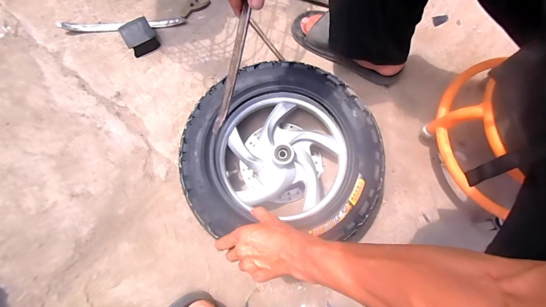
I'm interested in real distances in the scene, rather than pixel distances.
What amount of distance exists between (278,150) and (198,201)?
173 millimetres

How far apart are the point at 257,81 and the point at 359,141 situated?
227 millimetres

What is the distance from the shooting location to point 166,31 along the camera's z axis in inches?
26.76

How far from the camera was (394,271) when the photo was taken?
29.3cm

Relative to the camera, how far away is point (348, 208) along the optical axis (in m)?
0.50

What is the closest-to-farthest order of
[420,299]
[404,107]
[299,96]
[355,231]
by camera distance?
[420,299]
[355,231]
[299,96]
[404,107]

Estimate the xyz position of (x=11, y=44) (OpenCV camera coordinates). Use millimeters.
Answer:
(-626, -260, 672)

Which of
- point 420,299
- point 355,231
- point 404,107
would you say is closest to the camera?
point 420,299

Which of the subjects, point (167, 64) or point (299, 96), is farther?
point (167, 64)

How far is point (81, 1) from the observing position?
2.271ft

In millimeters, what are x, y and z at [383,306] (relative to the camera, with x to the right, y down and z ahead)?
(114, 158, 289)

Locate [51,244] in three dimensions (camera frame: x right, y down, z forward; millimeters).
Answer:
(-452, 185, 574)

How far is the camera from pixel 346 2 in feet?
1.56

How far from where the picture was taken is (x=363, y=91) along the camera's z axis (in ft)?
2.21

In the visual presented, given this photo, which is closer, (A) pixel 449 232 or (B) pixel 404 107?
(A) pixel 449 232

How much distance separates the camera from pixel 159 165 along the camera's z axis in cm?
61.4

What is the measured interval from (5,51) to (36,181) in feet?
1.11

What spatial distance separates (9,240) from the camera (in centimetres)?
57.1

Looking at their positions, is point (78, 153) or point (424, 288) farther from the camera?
point (78, 153)

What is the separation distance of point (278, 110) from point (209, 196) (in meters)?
0.22

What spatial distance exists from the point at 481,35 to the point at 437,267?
688 millimetres

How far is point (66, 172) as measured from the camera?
0.60 metres
